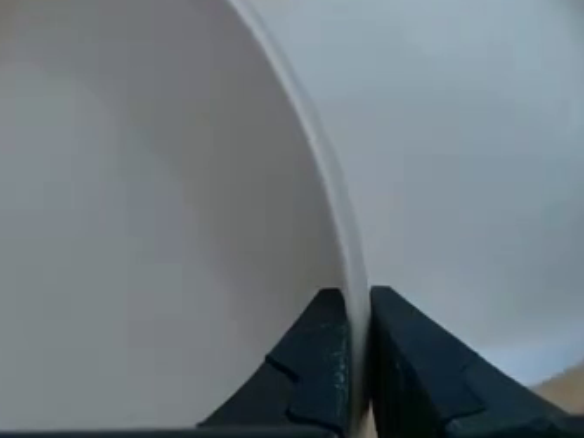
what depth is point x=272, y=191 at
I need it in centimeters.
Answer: 12.4 cm
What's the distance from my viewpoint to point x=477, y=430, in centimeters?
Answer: 5.7 cm
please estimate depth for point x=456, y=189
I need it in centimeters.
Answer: 18.6 cm
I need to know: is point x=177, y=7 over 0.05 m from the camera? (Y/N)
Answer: Y
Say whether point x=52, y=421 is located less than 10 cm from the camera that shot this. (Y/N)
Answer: N
